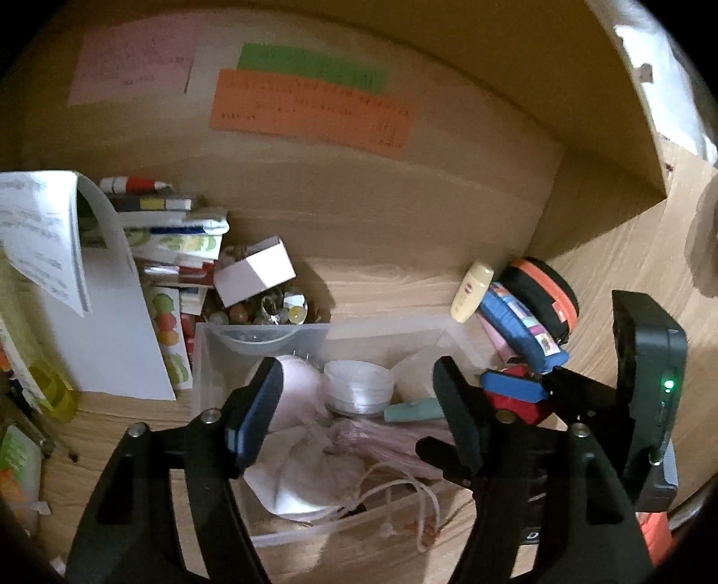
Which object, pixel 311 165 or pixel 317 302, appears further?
pixel 317 302

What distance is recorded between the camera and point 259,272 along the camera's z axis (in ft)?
0.74

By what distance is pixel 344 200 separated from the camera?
0.958 ft

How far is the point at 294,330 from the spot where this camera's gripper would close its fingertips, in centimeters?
10.6

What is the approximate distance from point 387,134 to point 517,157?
0.723ft

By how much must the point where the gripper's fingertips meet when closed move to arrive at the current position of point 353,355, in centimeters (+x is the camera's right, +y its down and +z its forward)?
(-0.5, 3.0, 14.1)

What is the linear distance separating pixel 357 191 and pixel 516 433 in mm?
277

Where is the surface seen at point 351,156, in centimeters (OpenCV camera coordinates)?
(-0.8, -14.0, 26.4)

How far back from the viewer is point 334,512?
11.8cm

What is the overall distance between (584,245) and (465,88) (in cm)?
30.7

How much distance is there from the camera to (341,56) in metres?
0.19

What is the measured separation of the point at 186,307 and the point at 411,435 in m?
0.19

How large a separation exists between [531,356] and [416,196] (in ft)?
0.87

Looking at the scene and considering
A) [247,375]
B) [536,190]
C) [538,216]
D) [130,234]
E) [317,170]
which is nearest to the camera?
[130,234]

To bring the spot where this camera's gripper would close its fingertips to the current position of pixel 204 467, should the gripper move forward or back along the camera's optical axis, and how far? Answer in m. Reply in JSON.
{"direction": "back", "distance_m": 0.079}

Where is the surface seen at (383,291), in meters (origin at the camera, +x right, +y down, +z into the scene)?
(0.035, 0.001, 0.389)

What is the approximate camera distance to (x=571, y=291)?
1.095 ft

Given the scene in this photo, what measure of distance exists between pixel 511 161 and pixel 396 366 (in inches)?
13.14

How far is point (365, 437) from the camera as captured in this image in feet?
0.56

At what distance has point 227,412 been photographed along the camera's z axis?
0.250ft

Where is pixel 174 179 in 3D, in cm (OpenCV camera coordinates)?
(-17.9, -10.8, 20.8)

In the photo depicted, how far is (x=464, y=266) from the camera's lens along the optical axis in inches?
16.57

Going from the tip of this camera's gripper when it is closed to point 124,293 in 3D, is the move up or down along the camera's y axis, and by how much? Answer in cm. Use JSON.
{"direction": "up", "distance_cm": 3.3}

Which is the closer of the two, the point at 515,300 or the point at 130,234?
the point at 130,234

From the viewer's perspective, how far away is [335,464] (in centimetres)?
14.6

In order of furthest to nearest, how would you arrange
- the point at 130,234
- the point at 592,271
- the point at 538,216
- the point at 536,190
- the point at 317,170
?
1. the point at 538,216
2. the point at 536,190
3. the point at 592,271
4. the point at 317,170
5. the point at 130,234

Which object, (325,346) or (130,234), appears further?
(325,346)
